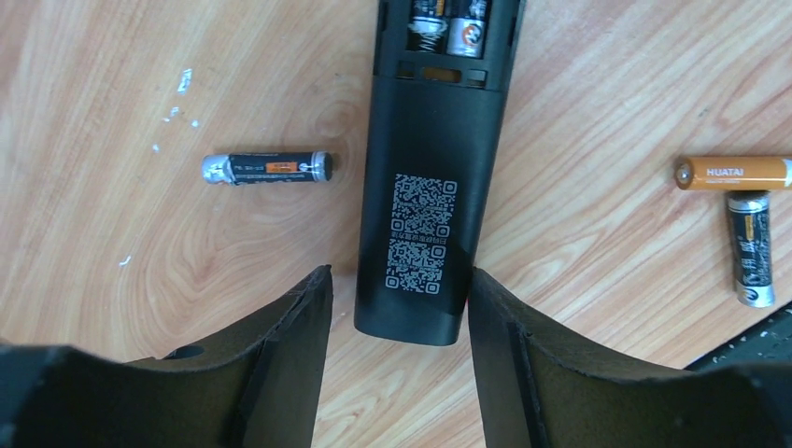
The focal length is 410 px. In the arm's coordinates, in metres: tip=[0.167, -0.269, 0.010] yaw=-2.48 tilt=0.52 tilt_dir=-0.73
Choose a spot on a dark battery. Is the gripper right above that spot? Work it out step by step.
Dark battery: pixel (749, 203)
Spot straight below the gripper: (399, 275)
Offset right in the picture ≈ 0.110 m
Offset up in the picture ≈ 0.035 m
Picture right, in the arm's axes = (cos(yaw), sin(yaw)) = (cos(-2.48), sin(-2.48)) = (-0.789, -0.614)
Picture up, in the arm's axes = (-sin(yaw), cos(yaw)) = (0.614, -0.789)
Move = offset right * picture right + offset up * picture up = 0.110 * (-0.789, -0.614) + 0.035 * (0.614, -0.789) = (-0.065, -0.095) m
Target = tip + move = (0.167, -0.269) + (-0.065, -0.095) = (0.102, -0.364) m
Distance to move = sqrt((-0.065)^2 + (-0.095)^2) = 0.115 m
Lined up (within 0.02 m)? 0.115 >= 0.02, so no
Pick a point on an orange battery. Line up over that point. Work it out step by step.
Orange battery: pixel (702, 173)
Spot straight below the gripper: (399, 275)
Offset right in the picture ≈ 0.092 m
Offset up in the picture ≈ 0.044 m
Picture right, in the arm's axes = (cos(yaw), sin(yaw)) = (cos(-2.48), sin(-2.48)) = (-0.789, -0.614)
Picture up, in the arm's axes = (-sin(yaw), cos(yaw)) = (0.614, -0.789)
Move = offset right * picture right + offset up * picture up = 0.092 * (-0.789, -0.614) + 0.044 * (0.614, -0.789) = (-0.046, -0.091) m
Target = tip + move = (0.167, -0.269) + (-0.046, -0.091) = (0.121, -0.360) m
Distance to move = sqrt((-0.046)^2 + (-0.091)^2) = 0.102 m
Lined up already (within 0.02 m)? 0.102 >= 0.02, so no
